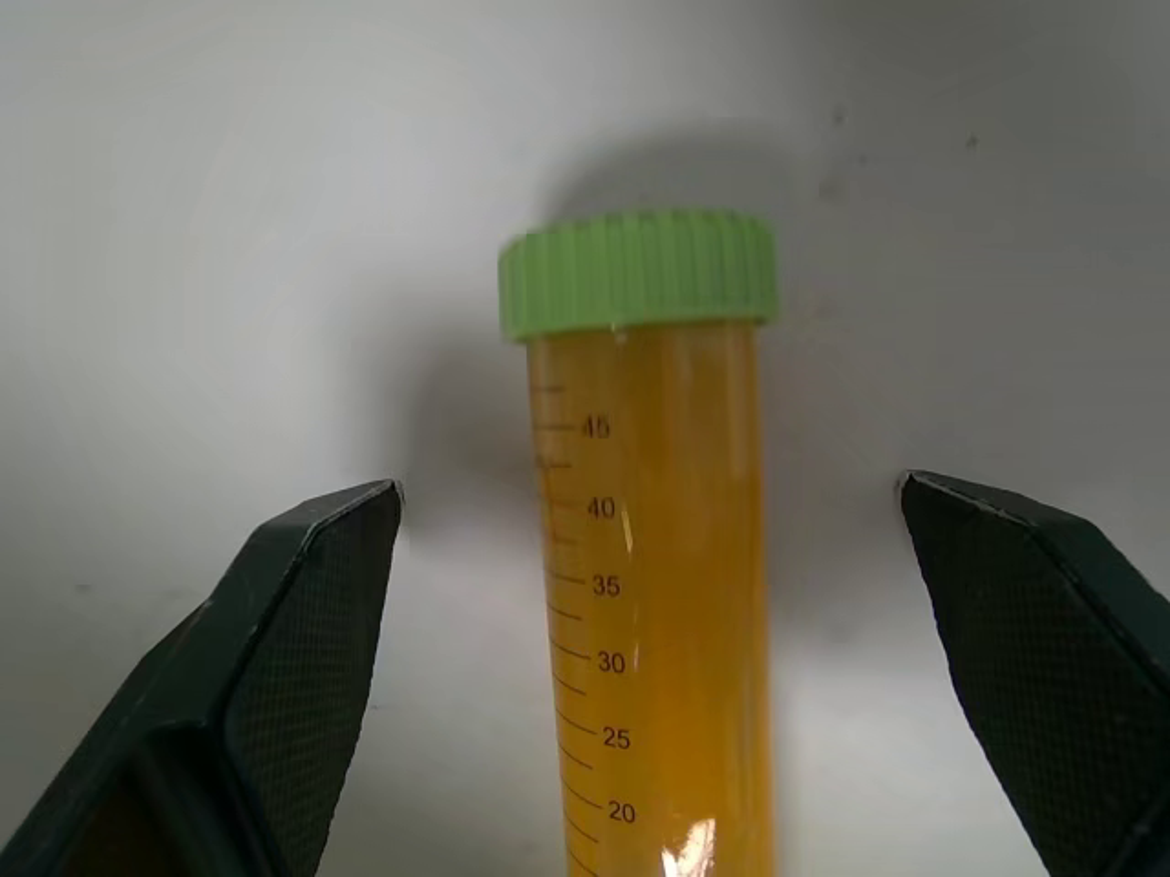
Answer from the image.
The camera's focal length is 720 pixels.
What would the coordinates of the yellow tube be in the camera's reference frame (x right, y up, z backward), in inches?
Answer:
0.3, 0.1, -3.3
